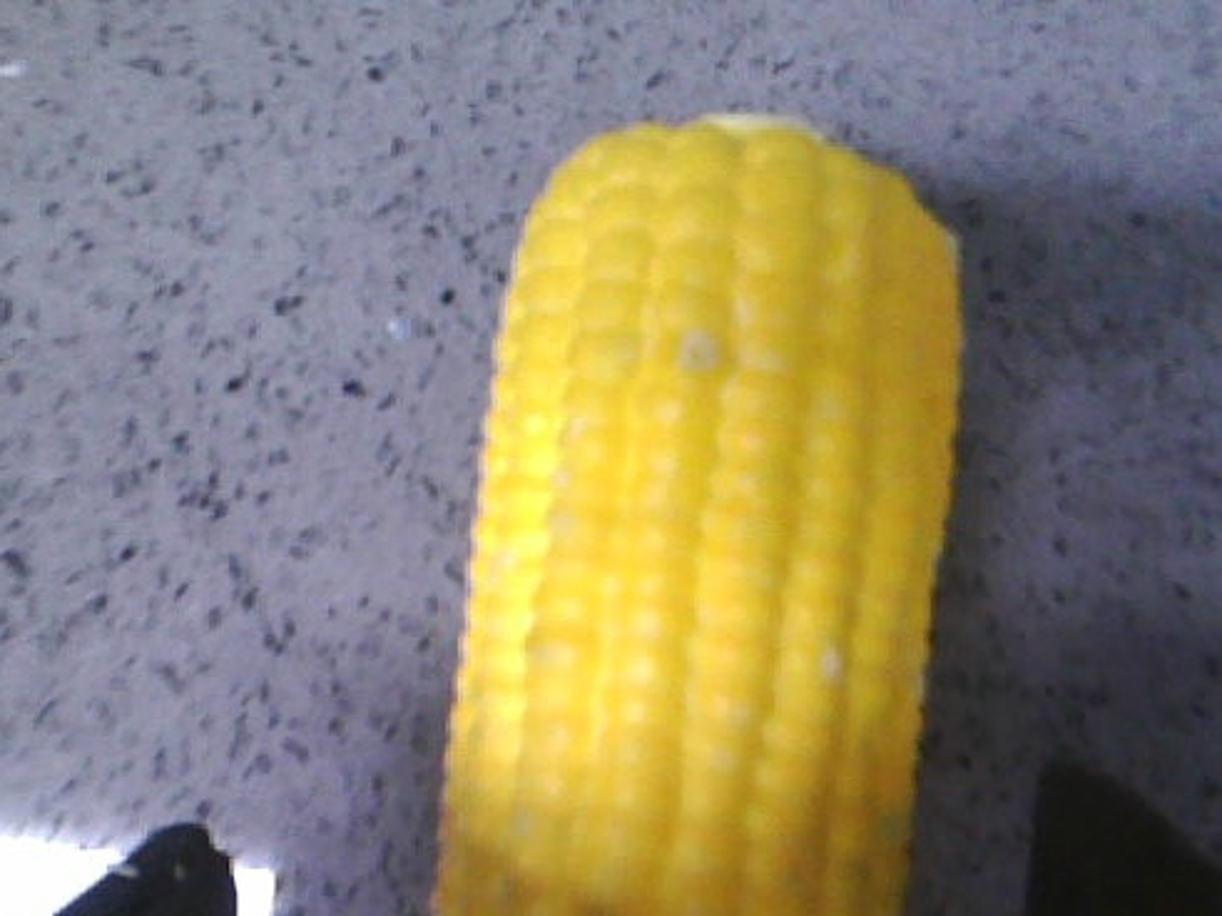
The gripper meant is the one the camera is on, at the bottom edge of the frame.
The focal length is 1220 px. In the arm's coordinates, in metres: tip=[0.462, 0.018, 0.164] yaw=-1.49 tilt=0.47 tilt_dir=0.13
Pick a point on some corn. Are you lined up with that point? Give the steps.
Corn: pixel (713, 504)
Going straight down, the gripper lands at: (650, 904)
Error right in the image ~ 0.007 m
Error up in the image ~ 0.038 m
Image right, in the arm's axes = (cos(yaw), sin(yaw)) = (cos(-1.49), sin(-1.49)) = (0.081, -0.997)
Image up, in the arm's axes = (-sin(yaw), cos(yaw)) = (0.997, 0.081)
Move = error right * image right + error up * image up = 0.007 * (0.081, -0.997) + 0.038 * (0.997, 0.081) = (0.038, -0.004) m
New position = tip + move = (0.462, 0.018) + (0.038, -0.004) = (0.500, 0.014) m
Length of the move = sqrt(0.038**2 + (-0.004)**2) = 0.038 m
Lined up (within 0.02 m)? 0.038 >= 0.02, so no
